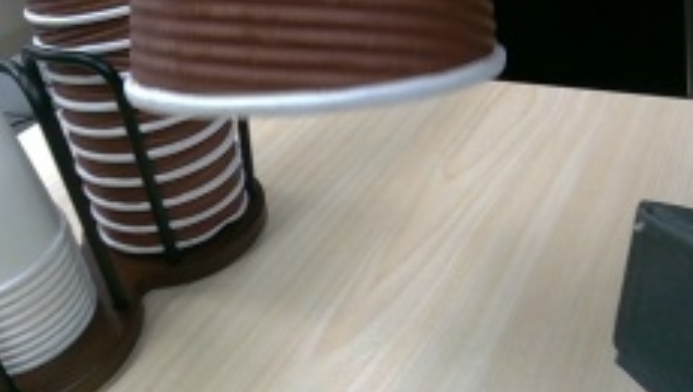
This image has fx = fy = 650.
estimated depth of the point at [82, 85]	279 millimetres
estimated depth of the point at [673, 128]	412 millimetres
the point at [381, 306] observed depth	308 millimetres
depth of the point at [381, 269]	329 millimetres
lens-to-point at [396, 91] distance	121 millimetres
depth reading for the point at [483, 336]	290 millimetres
